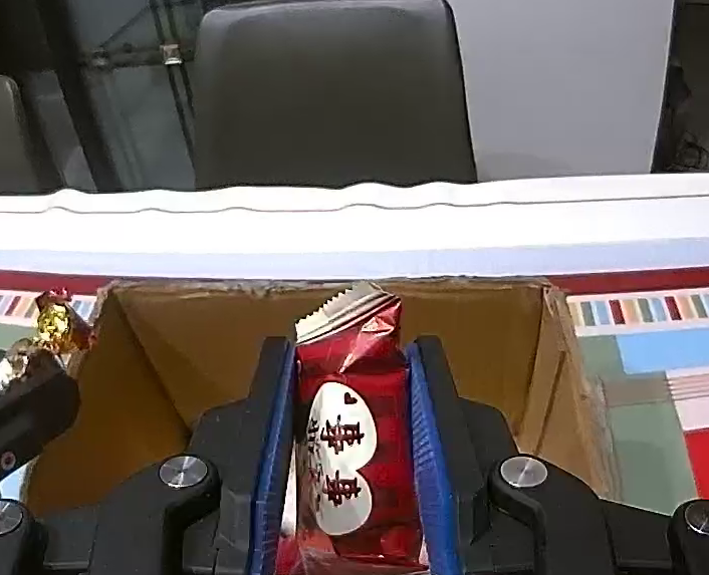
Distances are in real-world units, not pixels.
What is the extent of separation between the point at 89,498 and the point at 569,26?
1199 mm

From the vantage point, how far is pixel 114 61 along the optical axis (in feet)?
4.759

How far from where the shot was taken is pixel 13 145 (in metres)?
0.716

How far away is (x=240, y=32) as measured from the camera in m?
0.780

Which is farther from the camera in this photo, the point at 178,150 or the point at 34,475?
the point at 178,150

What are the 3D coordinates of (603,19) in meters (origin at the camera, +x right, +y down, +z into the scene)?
(0.512, -0.528, 1.101)

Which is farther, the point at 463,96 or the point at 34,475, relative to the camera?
the point at 463,96

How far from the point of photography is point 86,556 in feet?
0.233

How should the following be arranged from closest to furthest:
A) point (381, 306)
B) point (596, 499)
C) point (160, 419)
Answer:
point (596, 499)
point (381, 306)
point (160, 419)

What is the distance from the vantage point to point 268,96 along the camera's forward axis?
0.805m

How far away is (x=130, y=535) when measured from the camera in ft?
0.227

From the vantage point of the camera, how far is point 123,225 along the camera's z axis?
0.611m

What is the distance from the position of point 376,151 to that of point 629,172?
82.7 centimetres

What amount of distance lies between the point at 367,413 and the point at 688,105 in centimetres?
235.0

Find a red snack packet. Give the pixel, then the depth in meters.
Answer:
(353, 449), 0.107 meters

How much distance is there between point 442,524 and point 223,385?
0.298 metres

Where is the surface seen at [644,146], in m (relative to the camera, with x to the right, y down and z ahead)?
(0.671, -0.307, 1.293)

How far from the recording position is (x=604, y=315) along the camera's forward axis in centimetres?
45.6
